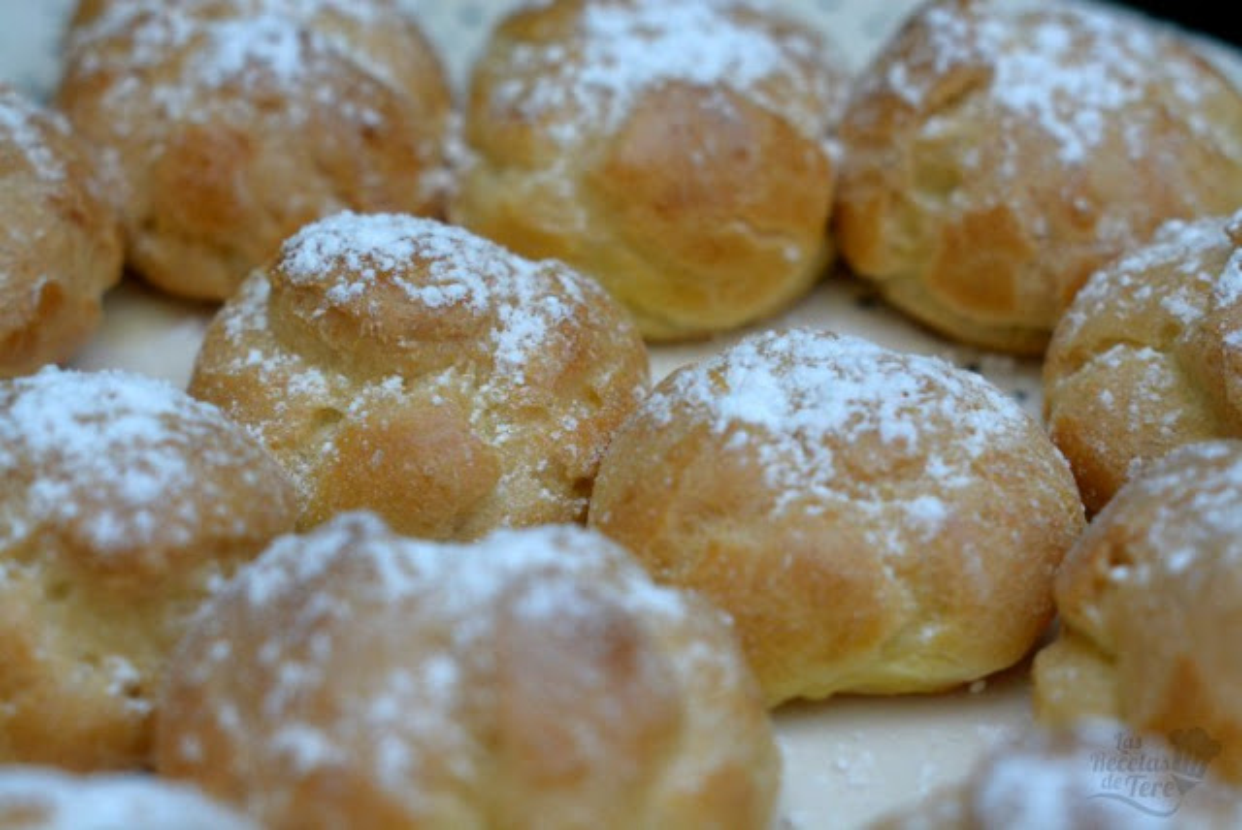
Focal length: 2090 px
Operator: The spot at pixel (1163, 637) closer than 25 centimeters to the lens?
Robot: Yes.
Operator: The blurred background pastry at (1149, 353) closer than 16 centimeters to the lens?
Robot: No.
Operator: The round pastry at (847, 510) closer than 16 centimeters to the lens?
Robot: No.
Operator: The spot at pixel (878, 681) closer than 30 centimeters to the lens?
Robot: Yes.
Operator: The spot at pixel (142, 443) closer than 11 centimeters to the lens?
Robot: No.
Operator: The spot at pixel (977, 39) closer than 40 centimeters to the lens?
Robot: Yes.
